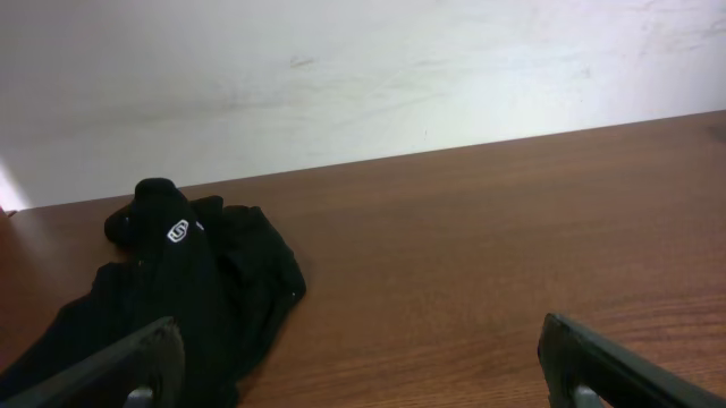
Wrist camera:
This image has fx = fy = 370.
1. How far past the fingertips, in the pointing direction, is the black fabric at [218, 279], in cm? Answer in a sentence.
The fingertips would draw even with the black fabric at [218, 279] after a forward move of 19.4 cm.
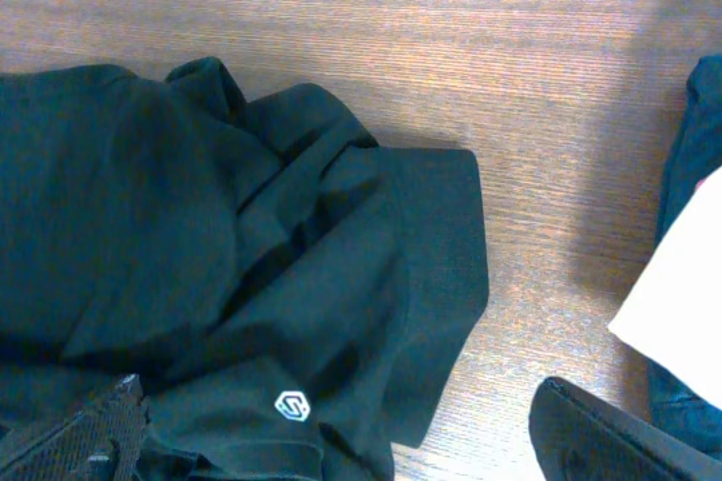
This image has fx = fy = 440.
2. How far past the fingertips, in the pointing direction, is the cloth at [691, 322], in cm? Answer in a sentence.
The fingertips would draw even with the cloth at [691, 322] after a forward move of 10.2 cm.
